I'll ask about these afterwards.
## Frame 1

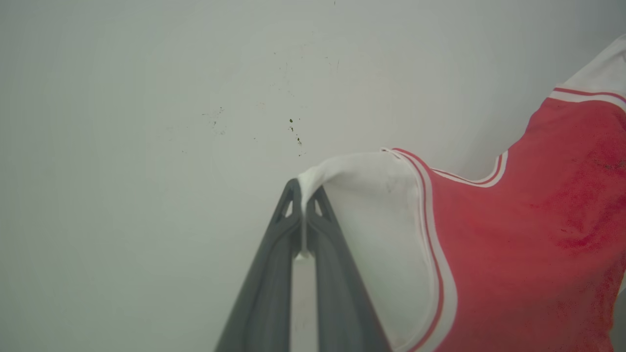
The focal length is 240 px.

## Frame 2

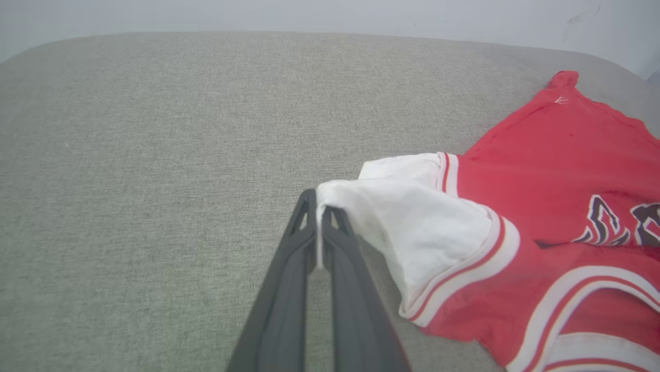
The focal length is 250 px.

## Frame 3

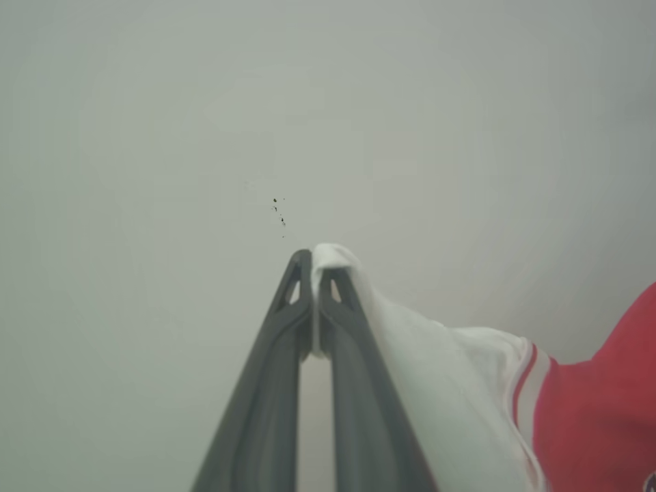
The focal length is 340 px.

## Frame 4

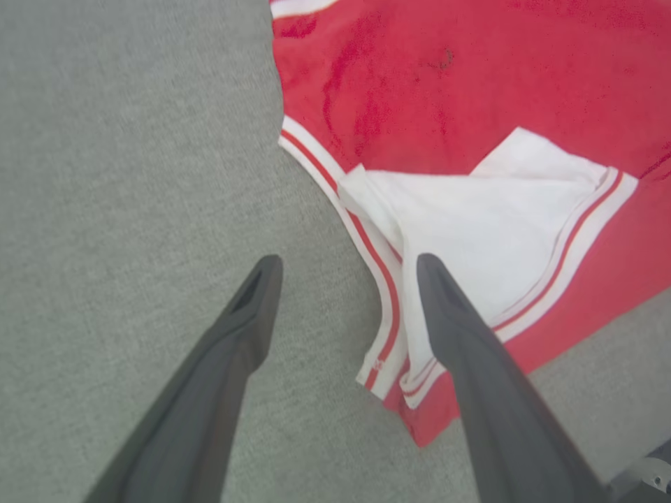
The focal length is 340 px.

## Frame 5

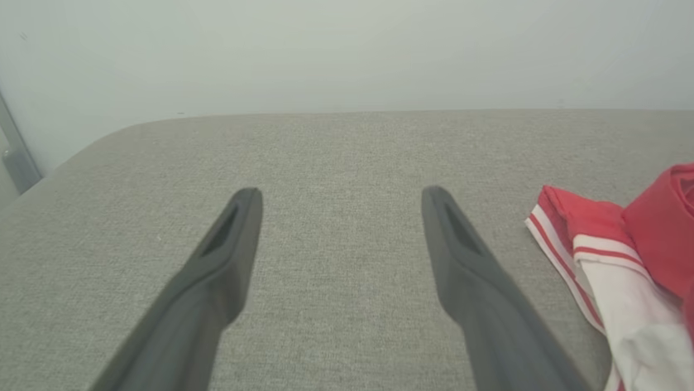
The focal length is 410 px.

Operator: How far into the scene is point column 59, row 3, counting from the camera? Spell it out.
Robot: sixty-two centimetres
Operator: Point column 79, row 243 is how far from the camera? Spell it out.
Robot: thirty-one centimetres
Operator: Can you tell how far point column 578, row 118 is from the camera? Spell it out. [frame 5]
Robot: forty-three centimetres
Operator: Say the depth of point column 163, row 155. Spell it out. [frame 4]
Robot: nineteen centimetres
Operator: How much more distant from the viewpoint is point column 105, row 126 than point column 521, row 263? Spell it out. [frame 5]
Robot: forty-nine centimetres
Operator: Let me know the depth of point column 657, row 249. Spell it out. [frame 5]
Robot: twenty centimetres
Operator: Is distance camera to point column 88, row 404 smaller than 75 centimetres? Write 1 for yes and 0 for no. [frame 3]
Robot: 1
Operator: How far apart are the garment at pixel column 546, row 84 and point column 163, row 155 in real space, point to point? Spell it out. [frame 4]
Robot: twenty-three centimetres
